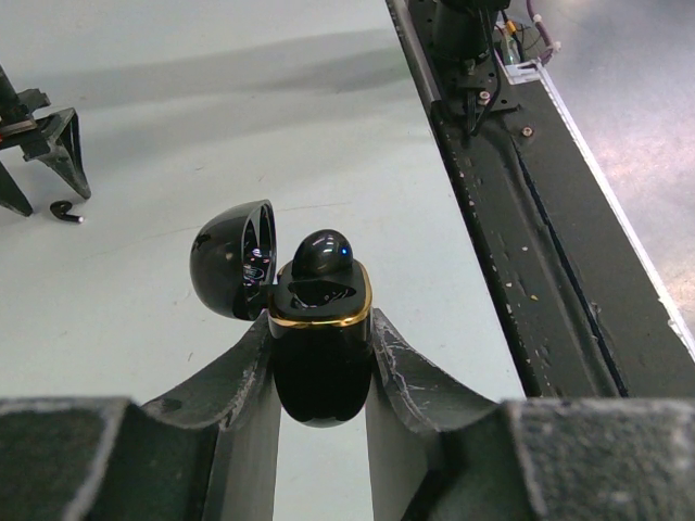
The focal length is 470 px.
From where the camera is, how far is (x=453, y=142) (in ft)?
1.496

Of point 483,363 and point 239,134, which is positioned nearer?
point 483,363

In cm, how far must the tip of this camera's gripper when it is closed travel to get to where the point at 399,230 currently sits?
27.2

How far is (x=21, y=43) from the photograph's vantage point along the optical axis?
0.547 meters

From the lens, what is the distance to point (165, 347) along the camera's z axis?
0.362 meters

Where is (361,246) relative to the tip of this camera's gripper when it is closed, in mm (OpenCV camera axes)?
(18, -31, 255)

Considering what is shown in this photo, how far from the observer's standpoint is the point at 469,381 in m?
0.347

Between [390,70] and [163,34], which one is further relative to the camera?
[163,34]

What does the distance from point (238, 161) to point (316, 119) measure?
0.301ft

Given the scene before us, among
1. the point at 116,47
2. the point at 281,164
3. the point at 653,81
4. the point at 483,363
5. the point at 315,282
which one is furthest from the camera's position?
the point at 116,47

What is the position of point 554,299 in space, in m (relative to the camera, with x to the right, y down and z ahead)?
(0.164, 0.031, 0.375)

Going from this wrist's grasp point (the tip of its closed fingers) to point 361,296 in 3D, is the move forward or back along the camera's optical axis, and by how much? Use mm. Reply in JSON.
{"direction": "back", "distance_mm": 46}

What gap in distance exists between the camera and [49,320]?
373 millimetres

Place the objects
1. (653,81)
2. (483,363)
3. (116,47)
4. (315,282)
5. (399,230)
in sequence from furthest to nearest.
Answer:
(116,47), (653,81), (399,230), (483,363), (315,282)

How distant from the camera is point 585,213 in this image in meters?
0.412

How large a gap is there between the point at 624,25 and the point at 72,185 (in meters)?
0.607

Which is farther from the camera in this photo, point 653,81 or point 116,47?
point 116,47

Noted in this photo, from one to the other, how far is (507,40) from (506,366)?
369 mm

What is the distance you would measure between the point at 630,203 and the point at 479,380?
218mm

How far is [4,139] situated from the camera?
31.3cm

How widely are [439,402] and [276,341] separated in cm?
3.8

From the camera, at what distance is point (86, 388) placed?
13.66 inches

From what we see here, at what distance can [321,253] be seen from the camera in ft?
0.354

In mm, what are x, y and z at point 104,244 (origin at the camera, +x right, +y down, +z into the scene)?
(-217, -14, 408)

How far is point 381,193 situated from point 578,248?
0.568 feet

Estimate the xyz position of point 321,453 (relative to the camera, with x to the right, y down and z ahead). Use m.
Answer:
(-0.018, 0.132, 0.318)

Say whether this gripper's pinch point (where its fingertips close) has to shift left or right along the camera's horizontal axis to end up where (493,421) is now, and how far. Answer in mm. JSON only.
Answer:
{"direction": "right", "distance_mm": 17}
